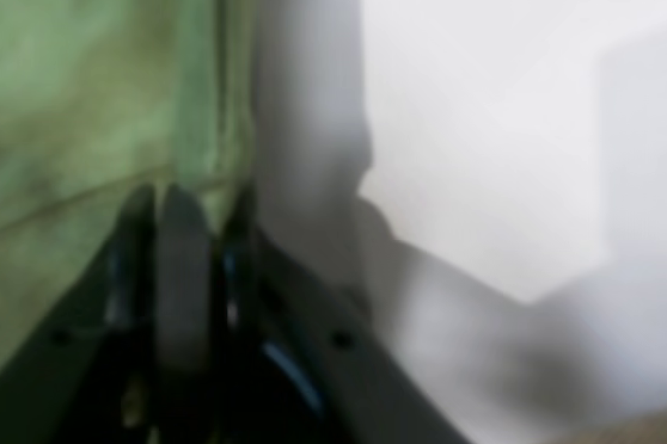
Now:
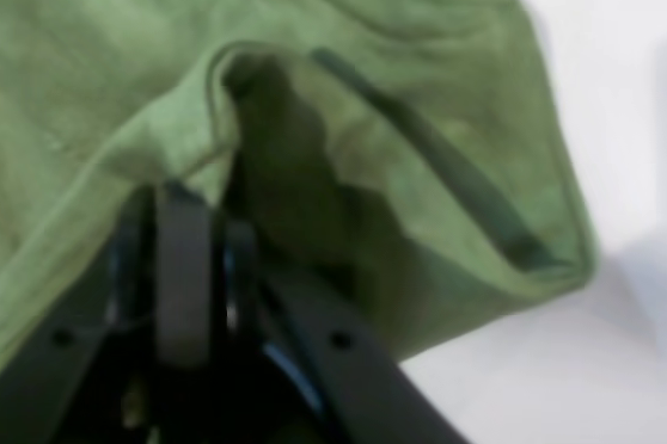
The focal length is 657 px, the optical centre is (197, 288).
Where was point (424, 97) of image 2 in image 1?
out of view
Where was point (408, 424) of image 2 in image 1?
on the gripper
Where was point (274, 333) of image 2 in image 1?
on the gripper
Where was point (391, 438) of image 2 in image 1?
on the gripper
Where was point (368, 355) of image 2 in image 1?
on the gripper
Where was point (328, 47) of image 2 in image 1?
out of view
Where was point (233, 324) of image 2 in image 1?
on the gripper
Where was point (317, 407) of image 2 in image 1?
on the gripper
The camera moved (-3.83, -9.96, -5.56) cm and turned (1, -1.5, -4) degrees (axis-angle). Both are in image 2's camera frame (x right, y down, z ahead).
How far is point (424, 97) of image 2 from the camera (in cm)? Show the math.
Same point in image 1: out of view, so can't triangulate
Depth by eye ≈ 11.7 cm
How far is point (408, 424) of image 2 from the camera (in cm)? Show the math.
Same point in image 1: it moves with the camera, so can't triangulate
Depth by eye ≈ 7.0 cm
